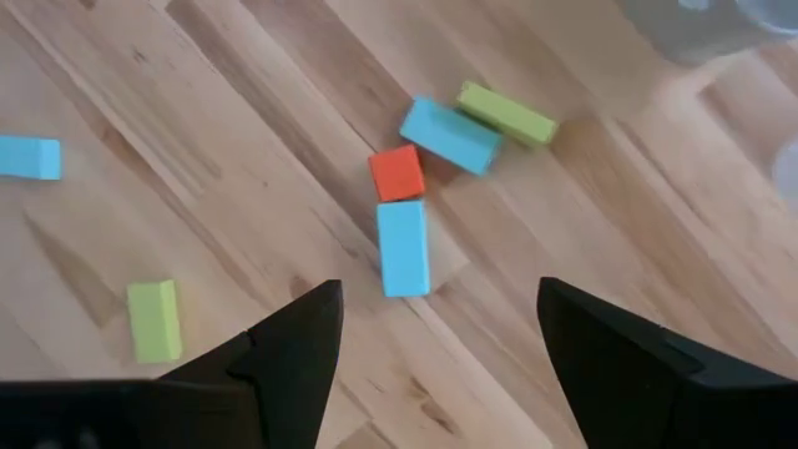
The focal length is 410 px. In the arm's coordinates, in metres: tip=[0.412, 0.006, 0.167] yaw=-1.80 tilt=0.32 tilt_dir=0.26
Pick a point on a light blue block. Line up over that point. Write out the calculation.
Light blue block: pixel (442, 130)
Spot straight below the gripper: (460, 233)
Gap right in the picture ≈ -0.013 m
Gap up in the picture ≈ 0.068 m
Picture right, in the arm's axes = (cos(yaw), sin(yaw)) = (cos(-1.80), sin(-1.80)) = (-0.227, -0.974)
Picture up, in the arm's axes = (-sin(yaw), cos(yaw)) = (0.974, -0.227)
Move = gap right × picture right + gap up × picture up = -0.013 × (-0.227, -0.974) + 0.068 × (0.974, -0.227) = (0.069, -0.003) m
New position = tip + move = (0.412, 0.006) + (0.069, -0.003) = (0.481, 0.003) m
Distance to move = √(0.069² + (-0.003)²) = 0.069 m
Already lined up (within 0.02 m)? 0.069 ≥ 0.02, so no
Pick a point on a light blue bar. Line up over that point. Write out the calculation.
Light blue bar: pixel (29, 154)
Spot straight below the gripper: (460, 233)
Gap right in the picture ≈ -0.314 m
Gap up in the picture ≈ 0.055 m
Picture right, in the arm's axes = (cos(yaw), sin(yaw)) = (cos(-1.80), sin(-1.80)) = (-0.227, -0.974)
Picture up, in the arm's axes = (-sin(yaw), cos(yaw)) = (0.974, -0.227)
Move = gap right × picture right + gap up × picture up = -0.314 × (-0.227, -0.974) + 0.055 × (0.974, -0.227) = (0.125, 0.293) m
New position = tip + move = (0.412, 0.006) + (0.125, 0.293) = (0.537, 0.299) m
Distance to move = √(0.125² + 0.293²) = 0.319 m
Already lined up (within 0.02 m)? 0.319 ≥ 0.02, so no
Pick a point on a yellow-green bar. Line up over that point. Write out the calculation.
Yellow-green bar: pixel (521, 124)
Spot straight below the gripper: (460, 233)
Gap right in the picture ≈ 0.036 m
Gap up in the picture ≈ 0.069 m
Picture right, in the arm's axes = (cos(yaw), sin(yaw)) = (cos(-1.80), sin(-1.80)) = (-0.227, -0.974)
Picture up, in the arm's axes = (-sin(yaw), cos(yaw)) = (0.974, -0.227)
Move = gap right × picture right + gap up × picture up = 0.036 × (-0.227, -0.974) + 0.069 × (0.974, -0.227) = (0.059, -0.051) m
New position = tip + move = (0.412, 0.006) + (0.059, -0.051) = (0.471, -0.045) m
Distance to move = √(0.059² + (-0.051)²) = 0.078 m
Already lined up (within 0.02 m)? 0.078 ≥ 0.02, so no
